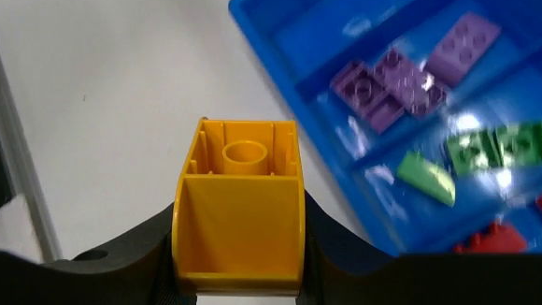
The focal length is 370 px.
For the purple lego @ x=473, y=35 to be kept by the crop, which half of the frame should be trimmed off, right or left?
left

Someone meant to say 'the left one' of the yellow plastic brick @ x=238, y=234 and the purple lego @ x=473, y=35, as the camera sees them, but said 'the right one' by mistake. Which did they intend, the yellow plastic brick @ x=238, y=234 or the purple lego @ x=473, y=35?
the yellow plastic brick

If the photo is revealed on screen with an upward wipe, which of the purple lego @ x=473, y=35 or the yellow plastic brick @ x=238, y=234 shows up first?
the yellow plastic brick

